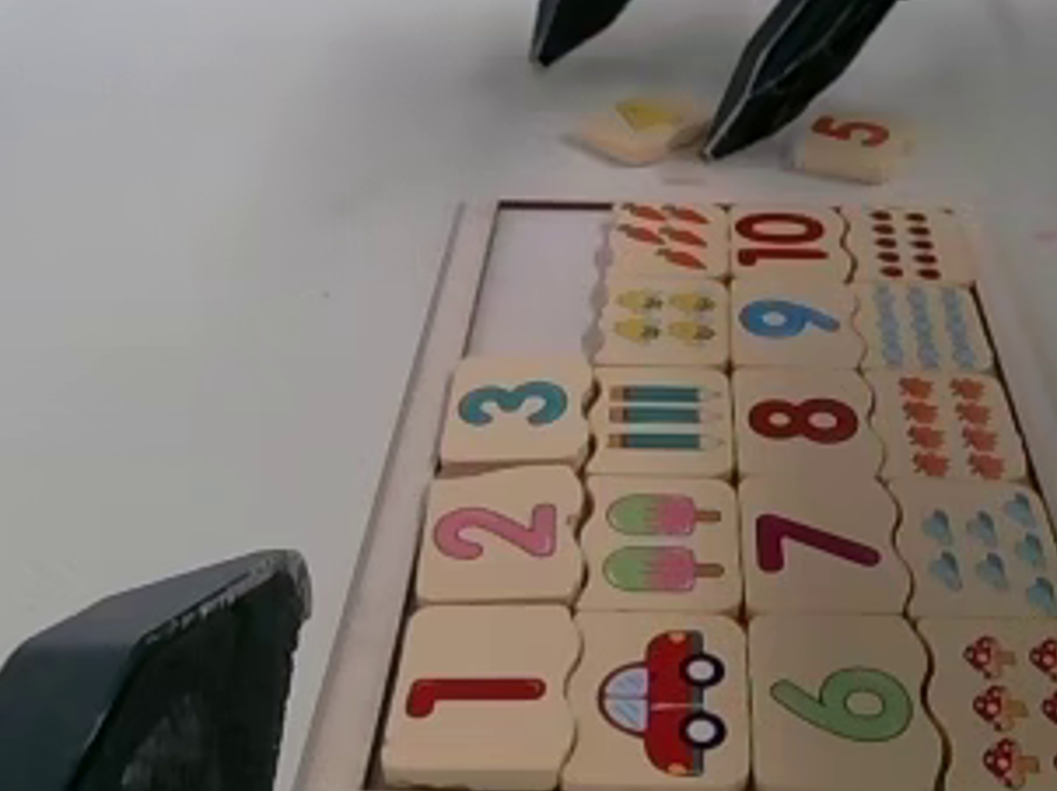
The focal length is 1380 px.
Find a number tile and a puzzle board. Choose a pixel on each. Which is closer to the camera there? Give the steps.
Number tile: at (841, 729), depth ~ 20.9 cm
Puzzle board: at (733, 586), depth ~ 23.4 cm
Depths: 20.9 < 23.4
Closer to the camera: number tile
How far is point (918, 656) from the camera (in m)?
0.221
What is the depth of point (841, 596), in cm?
23.2
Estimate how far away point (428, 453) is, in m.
0.264
